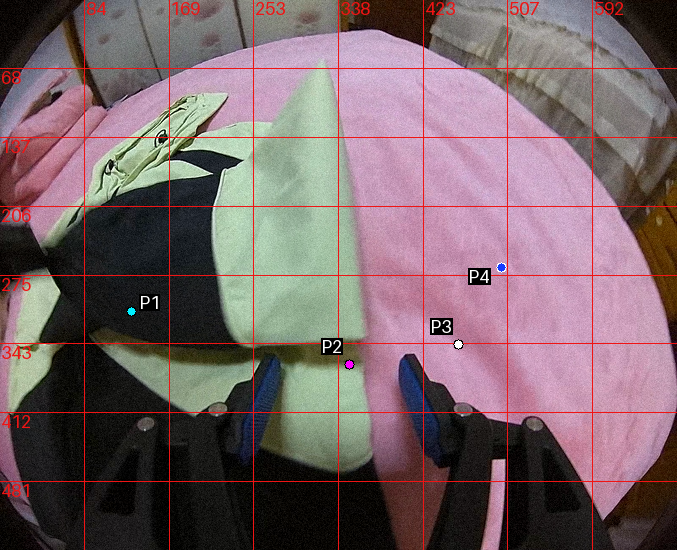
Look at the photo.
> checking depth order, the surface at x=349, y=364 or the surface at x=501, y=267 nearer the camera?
The surface at x=349, y=364.
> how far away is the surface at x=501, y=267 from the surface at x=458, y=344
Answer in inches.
About 2.7 in.
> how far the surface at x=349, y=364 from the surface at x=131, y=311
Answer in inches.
About 5.9 in.
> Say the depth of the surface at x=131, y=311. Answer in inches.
About 5.5 in.
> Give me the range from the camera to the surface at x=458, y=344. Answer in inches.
About 5.6 in.
